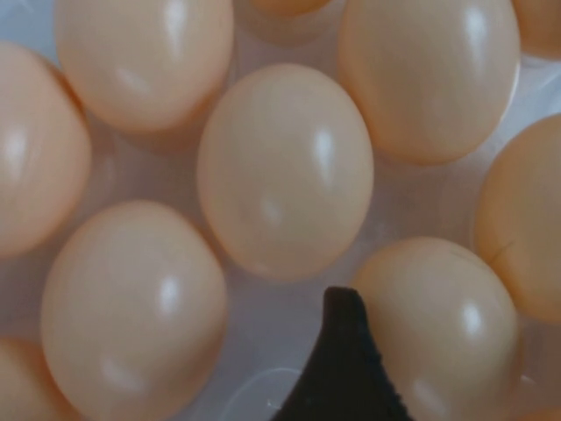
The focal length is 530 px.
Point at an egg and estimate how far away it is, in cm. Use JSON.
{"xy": [133, 313], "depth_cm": 11.2}
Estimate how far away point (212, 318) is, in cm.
12.0
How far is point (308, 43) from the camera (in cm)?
15.3
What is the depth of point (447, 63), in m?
0.115
